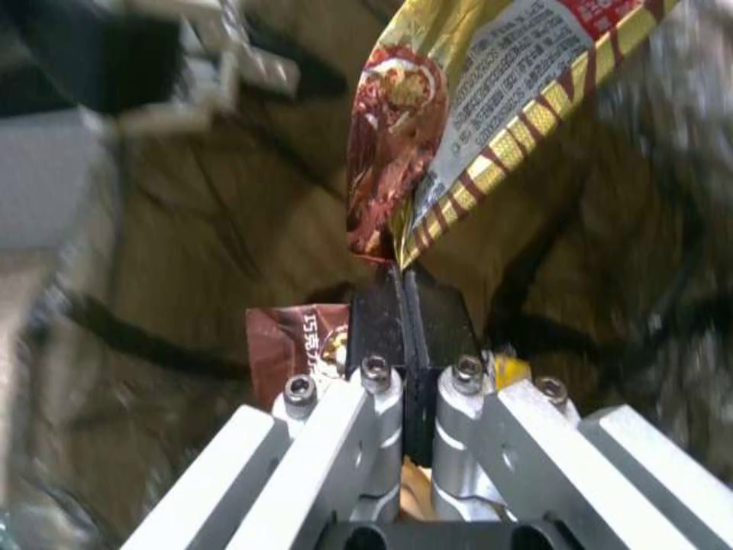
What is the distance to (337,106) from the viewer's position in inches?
19.95

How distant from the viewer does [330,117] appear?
1.702 feet

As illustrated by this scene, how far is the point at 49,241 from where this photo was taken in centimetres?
49.3

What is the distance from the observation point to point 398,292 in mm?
125

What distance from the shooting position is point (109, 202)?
45.2cm

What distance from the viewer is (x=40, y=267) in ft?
1.651

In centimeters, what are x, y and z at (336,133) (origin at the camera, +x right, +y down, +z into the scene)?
(-4.5, -15.5, 53.8)

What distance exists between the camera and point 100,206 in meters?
0.452

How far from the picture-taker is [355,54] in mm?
454
